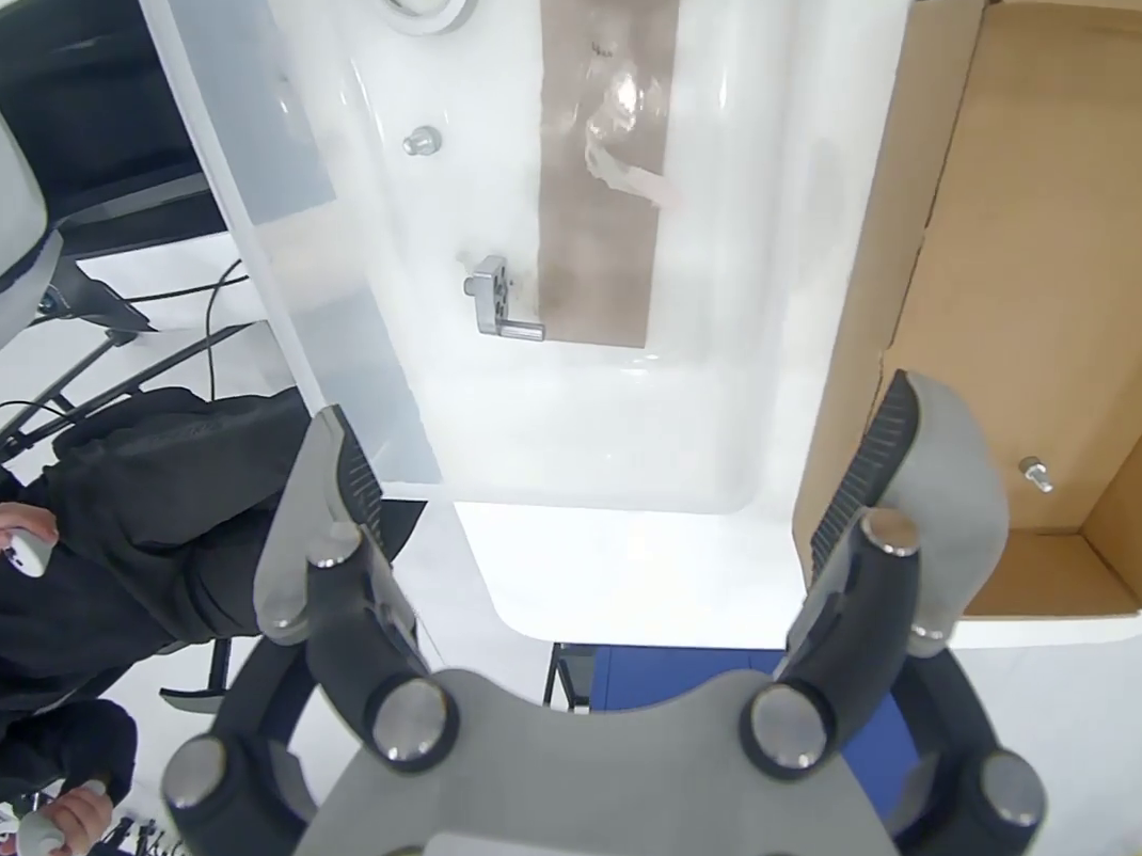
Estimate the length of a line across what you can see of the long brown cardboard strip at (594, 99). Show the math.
Actual size ≈ 5.8 cm
Opposite edges: (540, 99), (669, 99)
Size in pixels = 669 - 540 = 129 px
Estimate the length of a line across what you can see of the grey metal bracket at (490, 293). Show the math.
Actual size ≈ 4.6 cm
Opposite edges: (475, 268), (518, 339)
Size in pixels = √((518 - 475)² + (339 - 268)²) = 83 px
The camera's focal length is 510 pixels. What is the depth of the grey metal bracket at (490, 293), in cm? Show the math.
Depth = focal length × actual size / size in pixels = 510 × 4.6 / 83 = 28.3 cm
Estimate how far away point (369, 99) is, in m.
0.23
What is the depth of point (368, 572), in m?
0.08
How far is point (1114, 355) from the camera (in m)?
0.27
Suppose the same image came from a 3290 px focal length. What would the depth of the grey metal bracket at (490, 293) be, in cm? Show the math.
Depth = focal length × actual size / size in pixels = 3290 × 4.6 / 83 = 182.3 cm
